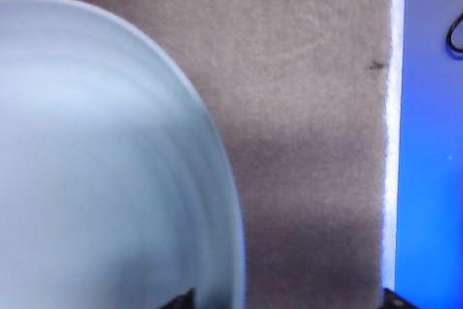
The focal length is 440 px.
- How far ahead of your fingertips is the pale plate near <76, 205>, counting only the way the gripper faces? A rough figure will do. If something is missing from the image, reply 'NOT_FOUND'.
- That'd be 4 cm.
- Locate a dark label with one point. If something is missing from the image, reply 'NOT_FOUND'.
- NOT_FOUND
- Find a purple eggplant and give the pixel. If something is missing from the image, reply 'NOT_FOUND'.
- NOT_FOUND
